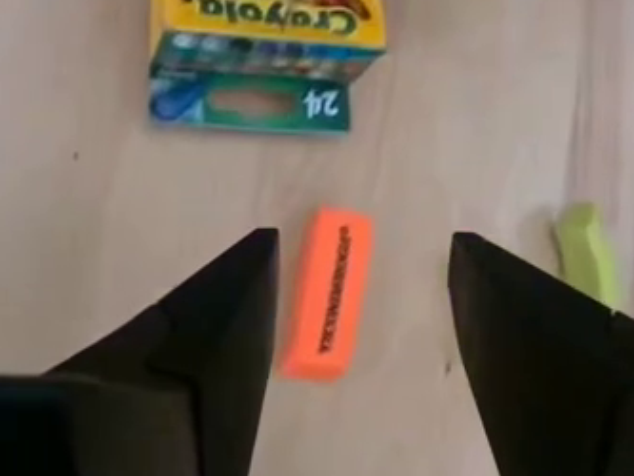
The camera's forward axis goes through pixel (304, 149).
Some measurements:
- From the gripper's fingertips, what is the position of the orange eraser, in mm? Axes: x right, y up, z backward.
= (0, -21, -101)
